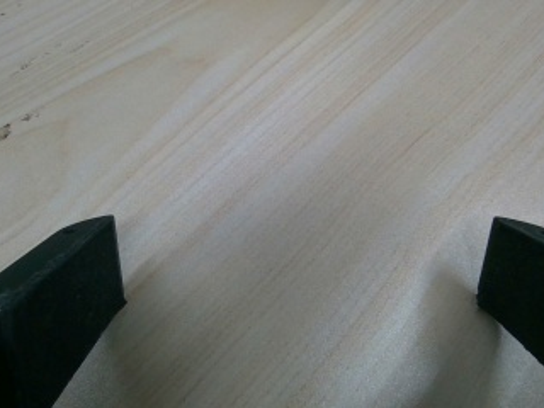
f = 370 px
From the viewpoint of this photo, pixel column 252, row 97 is 12.8 cm away.
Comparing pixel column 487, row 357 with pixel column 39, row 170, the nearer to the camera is pixel column 487, row 357.
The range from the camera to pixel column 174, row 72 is 13.3 cm.
